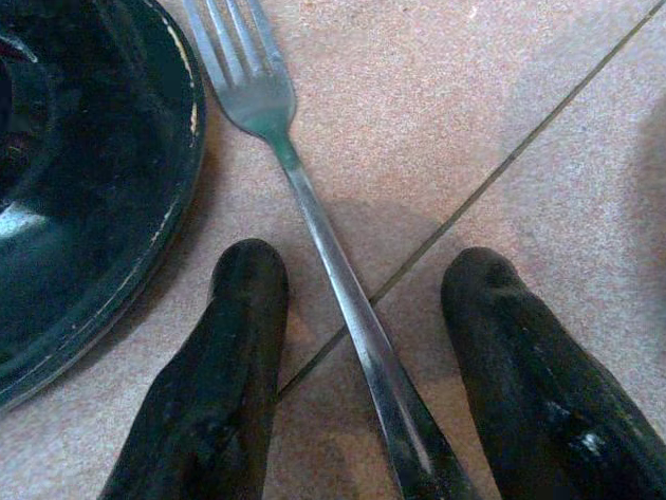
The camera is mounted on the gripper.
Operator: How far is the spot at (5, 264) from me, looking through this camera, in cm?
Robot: Its depth is about 10.0 cm.
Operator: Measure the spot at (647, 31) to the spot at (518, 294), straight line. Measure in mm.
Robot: It comes to 120 mm.
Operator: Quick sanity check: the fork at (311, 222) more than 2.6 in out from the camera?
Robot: yep
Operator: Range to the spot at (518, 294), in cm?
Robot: That's 8.0 cm.
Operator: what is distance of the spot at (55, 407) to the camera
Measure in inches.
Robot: Its depth is about 3.9 in.
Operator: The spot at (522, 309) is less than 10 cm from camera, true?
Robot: yep
